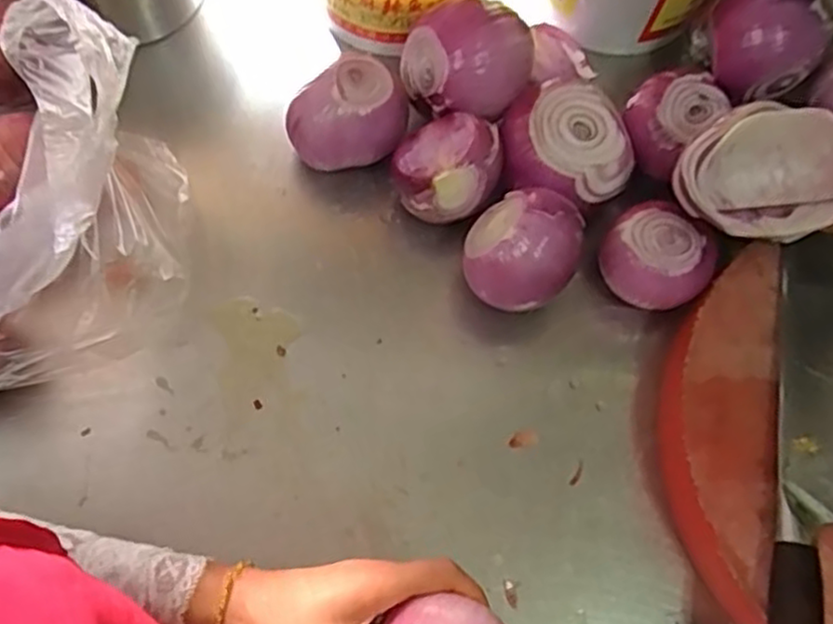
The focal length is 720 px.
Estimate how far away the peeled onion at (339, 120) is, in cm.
60.5
